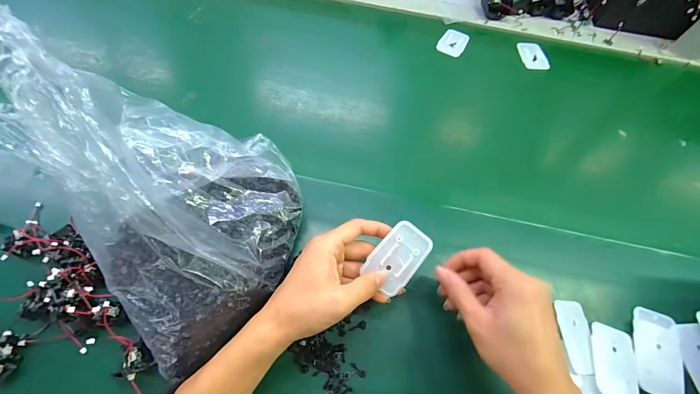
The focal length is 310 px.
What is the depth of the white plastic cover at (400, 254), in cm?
29.4
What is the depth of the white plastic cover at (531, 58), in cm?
53.7
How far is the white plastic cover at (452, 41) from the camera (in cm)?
54.3
